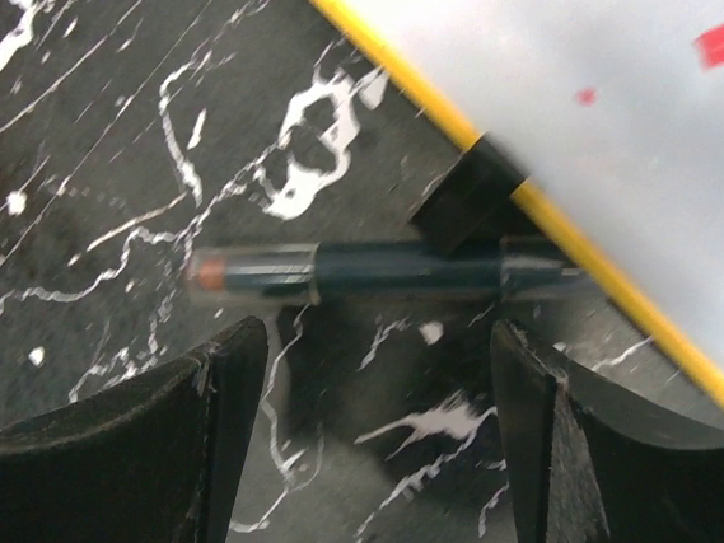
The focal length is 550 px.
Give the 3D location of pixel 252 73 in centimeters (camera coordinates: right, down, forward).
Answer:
(-3.1, -5.8, 16.1)

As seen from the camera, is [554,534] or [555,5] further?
[555,5]

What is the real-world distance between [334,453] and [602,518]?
0.348 feet

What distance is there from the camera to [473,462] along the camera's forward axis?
0.509 ft

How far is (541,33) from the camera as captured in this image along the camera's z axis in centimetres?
14.1

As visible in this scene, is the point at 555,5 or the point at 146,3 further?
the point at 146,3

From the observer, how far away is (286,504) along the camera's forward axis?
0.551ft

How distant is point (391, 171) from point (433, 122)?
0.70 inches

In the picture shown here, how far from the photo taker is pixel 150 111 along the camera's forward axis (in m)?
0.169

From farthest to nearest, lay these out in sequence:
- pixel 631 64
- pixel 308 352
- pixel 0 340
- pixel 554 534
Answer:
pixel 0 340
pixel 308 352
pixel 631 64
pixel 554 534

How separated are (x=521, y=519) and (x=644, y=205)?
84mm

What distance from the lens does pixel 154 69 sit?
0.168m

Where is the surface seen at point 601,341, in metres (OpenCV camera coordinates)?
(0.065, 0.019, 0.145)

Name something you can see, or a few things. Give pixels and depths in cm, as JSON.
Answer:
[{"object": "thin dark pencil-like stick", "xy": [373, 270], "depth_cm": 14.5}]

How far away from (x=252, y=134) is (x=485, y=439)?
11.0 cm

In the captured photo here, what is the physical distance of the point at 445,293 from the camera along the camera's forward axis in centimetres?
14.3

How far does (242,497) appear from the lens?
17.1cm

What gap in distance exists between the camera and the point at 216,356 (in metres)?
0.115
